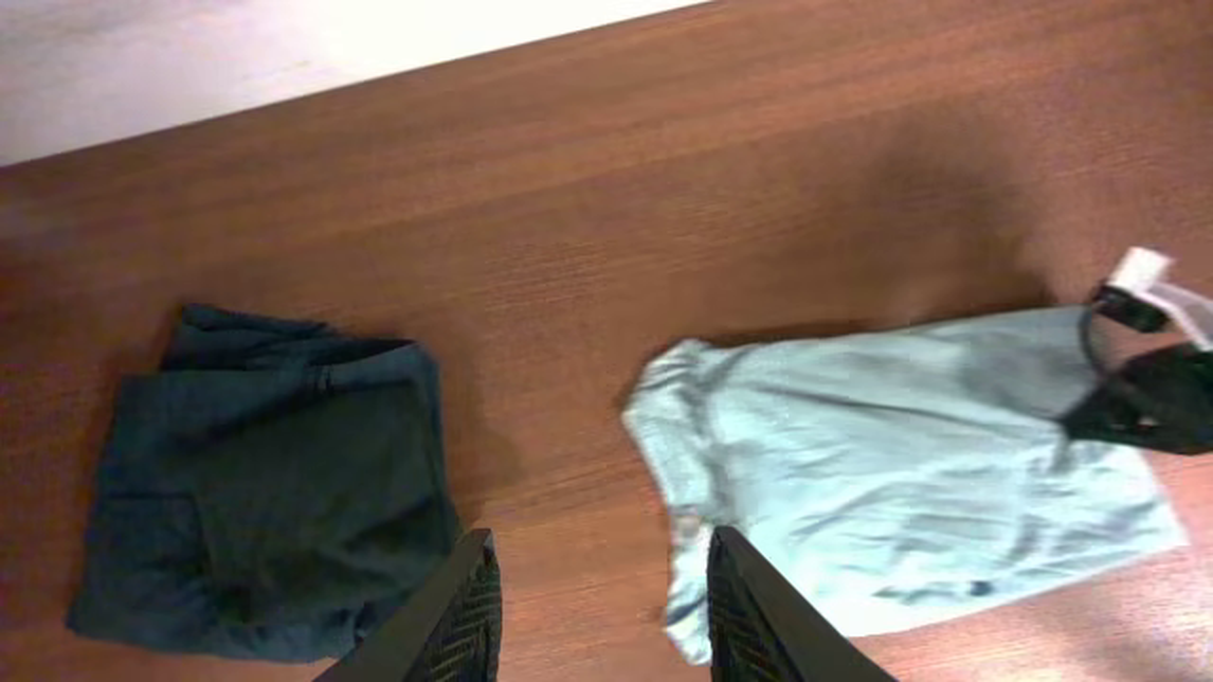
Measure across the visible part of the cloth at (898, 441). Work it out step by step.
Actual size ≈ 21.9 cm
Edges: (881, 334), (928, 622)
Size in the image = √((928 - 881)² + (622 - 334)²) = 292 px
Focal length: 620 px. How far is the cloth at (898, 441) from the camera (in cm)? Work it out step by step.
Depth = focal length × actual size / size in the image = 620 × 21.9 / 292 = 46.5 cm
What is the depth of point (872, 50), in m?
0.549
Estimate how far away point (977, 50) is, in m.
0.543
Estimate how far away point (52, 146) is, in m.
0.575
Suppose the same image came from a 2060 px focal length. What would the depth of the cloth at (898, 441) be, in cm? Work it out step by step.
Depth = focal length × actual size / size in the image = 2060 × 21.9 / 292 = 154.5 cm
